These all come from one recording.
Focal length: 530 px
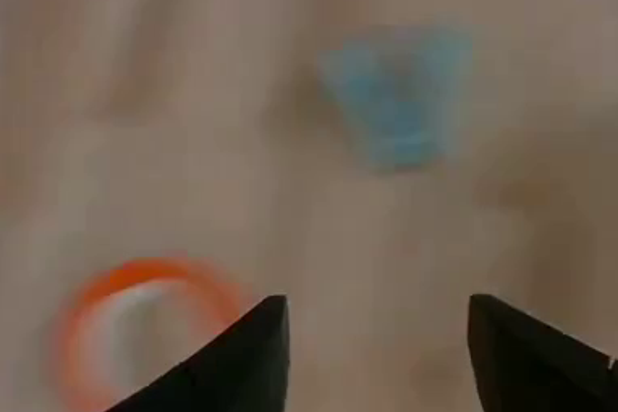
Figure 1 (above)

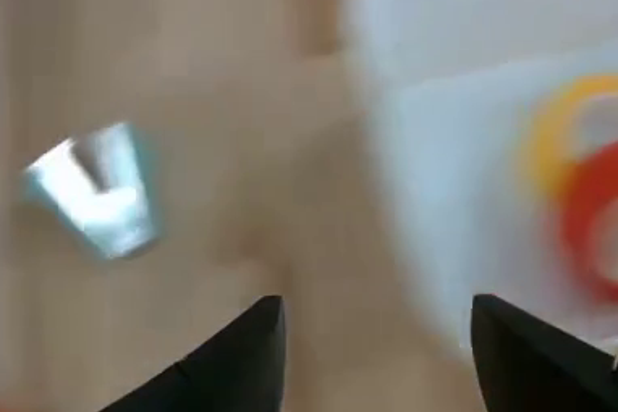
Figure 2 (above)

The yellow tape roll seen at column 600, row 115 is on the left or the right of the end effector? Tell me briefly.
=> Looks like right.
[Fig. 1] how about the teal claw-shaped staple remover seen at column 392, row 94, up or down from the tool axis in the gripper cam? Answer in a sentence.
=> Head up to aim at the teal claw-shaped staple remover seen at column 392, row 94.
